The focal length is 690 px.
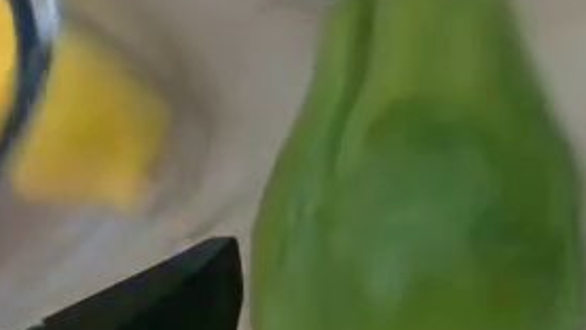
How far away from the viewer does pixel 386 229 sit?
0.119 m

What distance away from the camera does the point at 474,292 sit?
0.377 feet

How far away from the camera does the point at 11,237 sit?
0.198 m

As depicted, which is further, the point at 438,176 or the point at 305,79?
the point at 305,79

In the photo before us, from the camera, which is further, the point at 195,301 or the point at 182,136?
the point at 182,136

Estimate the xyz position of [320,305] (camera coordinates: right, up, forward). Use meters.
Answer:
(0.005, -0.025, 0.125)

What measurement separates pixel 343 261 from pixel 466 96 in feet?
0.124

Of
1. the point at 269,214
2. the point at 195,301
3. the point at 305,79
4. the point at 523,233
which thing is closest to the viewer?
the point at 195,301

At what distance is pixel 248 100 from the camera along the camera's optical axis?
18.7 cm

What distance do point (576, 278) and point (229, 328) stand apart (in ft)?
0.213

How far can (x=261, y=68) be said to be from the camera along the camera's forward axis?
0.614 ft

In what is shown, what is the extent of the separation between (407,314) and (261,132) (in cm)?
8.1

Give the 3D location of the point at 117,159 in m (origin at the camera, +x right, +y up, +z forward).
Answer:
(-0.037, 0.001, 0.160)

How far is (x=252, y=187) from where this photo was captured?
184 millimetres

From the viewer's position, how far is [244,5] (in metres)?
0.190

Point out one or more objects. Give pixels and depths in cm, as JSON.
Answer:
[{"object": "green chayote", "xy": [419, 218], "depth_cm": 11.7}]

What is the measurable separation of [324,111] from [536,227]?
4.7 cm

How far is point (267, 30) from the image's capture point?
0.616ft
